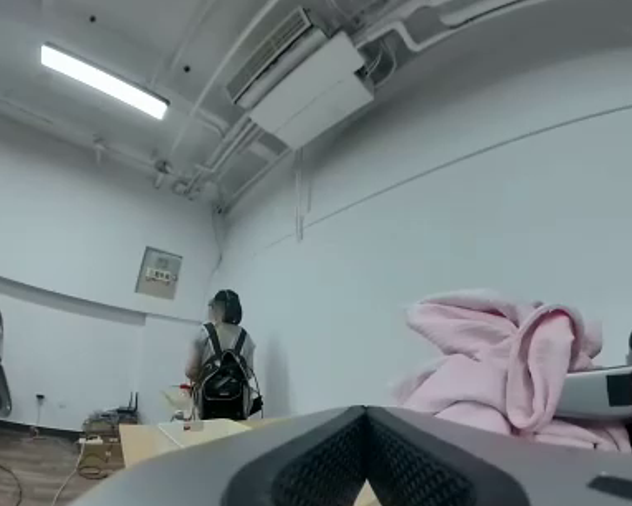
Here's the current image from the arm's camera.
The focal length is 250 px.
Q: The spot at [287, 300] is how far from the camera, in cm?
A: It's 200.7 cm away.
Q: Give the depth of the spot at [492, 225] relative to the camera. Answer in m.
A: It's roughly 1.006 m from the lens.
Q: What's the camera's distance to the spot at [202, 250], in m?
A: Close to 3.423 m.
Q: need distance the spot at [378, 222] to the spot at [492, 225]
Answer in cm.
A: Roughly 70.5 cm.
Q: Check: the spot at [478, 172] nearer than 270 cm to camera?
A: yes
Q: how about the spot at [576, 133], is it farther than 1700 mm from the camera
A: no
